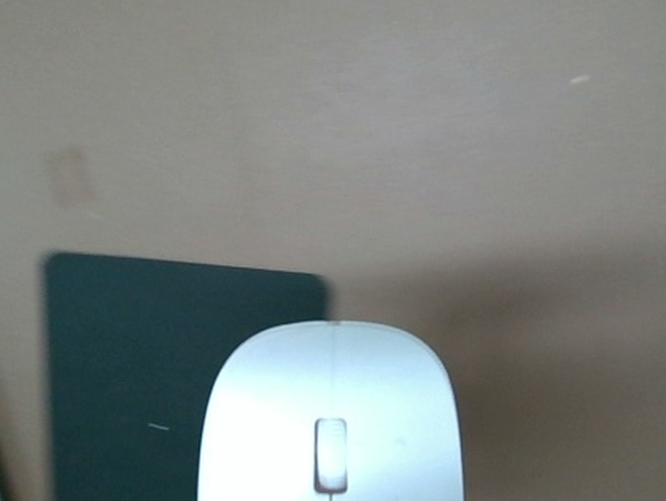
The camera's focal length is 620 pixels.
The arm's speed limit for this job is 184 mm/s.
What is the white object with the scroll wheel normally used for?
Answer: It is normally used to move the pointer and click on things on a computer screen.
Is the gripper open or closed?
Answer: Can't tell, no fingers visible
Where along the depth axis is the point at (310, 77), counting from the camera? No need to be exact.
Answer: Roughly 31 cm.
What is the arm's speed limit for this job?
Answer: The arm's speed limit for this job is 184 mm/s.
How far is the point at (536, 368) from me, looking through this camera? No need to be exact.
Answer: Roughly 31 cm.
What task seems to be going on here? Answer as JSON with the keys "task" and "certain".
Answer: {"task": "possibly moving a computer mouse onto or off a dark pad", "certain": false}
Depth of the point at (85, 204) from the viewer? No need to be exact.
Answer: Roughly 34 cm.
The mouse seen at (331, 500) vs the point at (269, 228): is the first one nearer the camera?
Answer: Yes.
